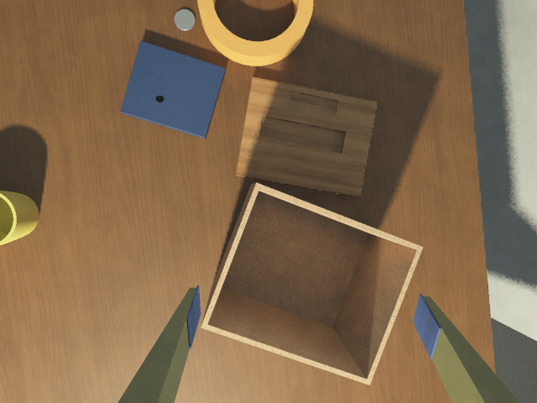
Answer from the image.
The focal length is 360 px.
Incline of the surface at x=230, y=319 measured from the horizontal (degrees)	90
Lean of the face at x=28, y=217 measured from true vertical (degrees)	5
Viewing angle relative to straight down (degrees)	5
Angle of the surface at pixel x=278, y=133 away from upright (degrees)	90
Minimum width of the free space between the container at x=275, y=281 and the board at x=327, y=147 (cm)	0.5
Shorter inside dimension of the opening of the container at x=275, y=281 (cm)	10.0
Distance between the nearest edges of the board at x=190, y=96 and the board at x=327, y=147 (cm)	2.6
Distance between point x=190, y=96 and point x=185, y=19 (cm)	7.2
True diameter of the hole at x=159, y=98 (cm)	0.7
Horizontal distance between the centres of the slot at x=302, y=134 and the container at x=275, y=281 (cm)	12.0
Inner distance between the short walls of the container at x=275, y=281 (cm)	12.2
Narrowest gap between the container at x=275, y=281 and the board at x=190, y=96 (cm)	6.0
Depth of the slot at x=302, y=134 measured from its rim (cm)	0.5
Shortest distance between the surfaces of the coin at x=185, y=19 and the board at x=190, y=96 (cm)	2.3
